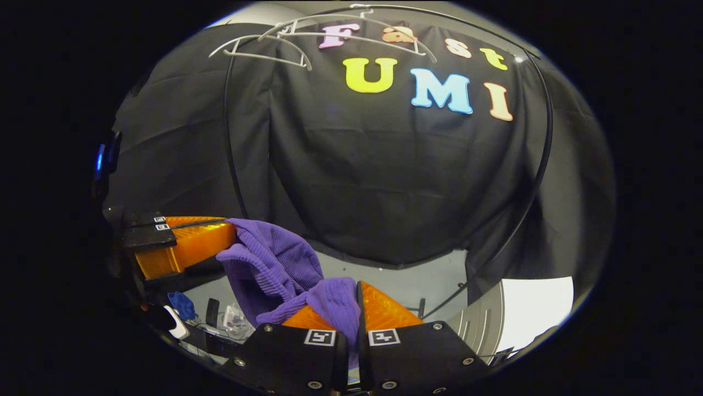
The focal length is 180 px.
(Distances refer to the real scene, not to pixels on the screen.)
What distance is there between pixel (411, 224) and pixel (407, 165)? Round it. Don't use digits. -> forty centimetres
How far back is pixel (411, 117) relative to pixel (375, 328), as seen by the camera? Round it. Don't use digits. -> seventy centimetres
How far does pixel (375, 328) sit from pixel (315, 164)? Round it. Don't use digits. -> ninety-eight centimetres
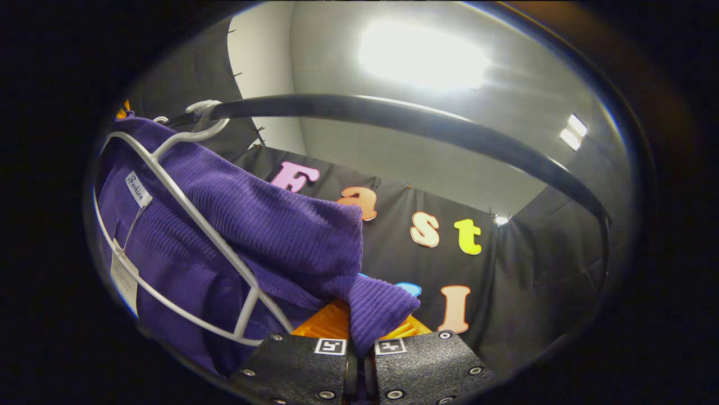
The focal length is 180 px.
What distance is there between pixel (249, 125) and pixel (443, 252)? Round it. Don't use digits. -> one hundred fifty-two centimetres
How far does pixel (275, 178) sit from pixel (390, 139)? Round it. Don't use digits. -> one hundred fifty-eight centimetres
